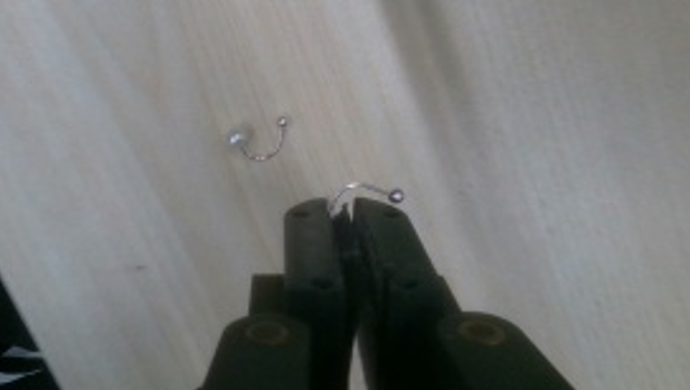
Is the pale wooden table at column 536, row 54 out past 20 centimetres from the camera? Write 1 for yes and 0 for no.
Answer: 0
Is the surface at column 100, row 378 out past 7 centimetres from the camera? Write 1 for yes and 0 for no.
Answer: 1
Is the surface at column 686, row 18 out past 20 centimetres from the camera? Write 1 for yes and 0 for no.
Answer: 0
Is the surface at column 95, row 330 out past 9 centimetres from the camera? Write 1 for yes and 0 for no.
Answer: 1
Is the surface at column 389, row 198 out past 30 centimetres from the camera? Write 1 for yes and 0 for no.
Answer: 0
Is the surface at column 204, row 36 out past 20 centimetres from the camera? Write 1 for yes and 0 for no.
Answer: 0
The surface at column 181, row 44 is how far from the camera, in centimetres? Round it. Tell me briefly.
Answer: It's 13 centimetres away.
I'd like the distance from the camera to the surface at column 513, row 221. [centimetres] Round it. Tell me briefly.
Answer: 15 centimetres or so.
